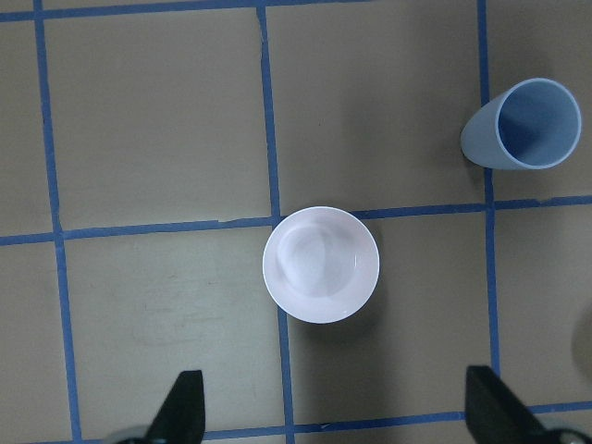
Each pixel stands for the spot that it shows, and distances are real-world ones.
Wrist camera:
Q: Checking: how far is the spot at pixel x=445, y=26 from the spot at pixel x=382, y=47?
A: approximately 7 centimeters
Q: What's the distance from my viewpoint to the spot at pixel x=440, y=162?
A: approximately 48 centimeters
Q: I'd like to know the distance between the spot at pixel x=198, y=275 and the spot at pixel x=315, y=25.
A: approximately 30 centimeters
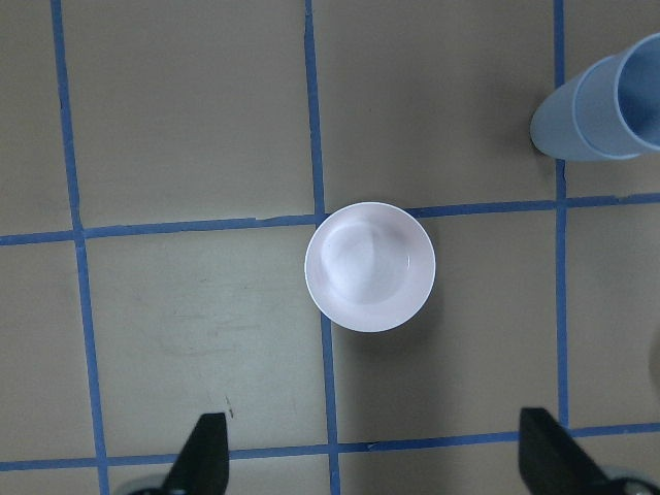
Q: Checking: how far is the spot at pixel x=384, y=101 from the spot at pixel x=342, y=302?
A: approximately 20 centimeters
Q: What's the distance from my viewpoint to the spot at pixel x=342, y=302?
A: approximately 48 centimeters
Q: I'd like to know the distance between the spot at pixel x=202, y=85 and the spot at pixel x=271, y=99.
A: approximately 7 centimeters
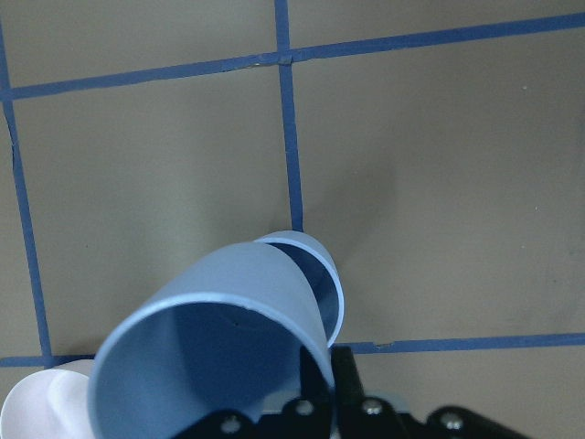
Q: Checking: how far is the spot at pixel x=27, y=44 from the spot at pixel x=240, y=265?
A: approximately 33 centimeters
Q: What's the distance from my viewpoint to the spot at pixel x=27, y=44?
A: approximately 36 centimeters
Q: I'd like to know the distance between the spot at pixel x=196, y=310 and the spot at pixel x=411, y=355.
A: approximately 21 centimeters
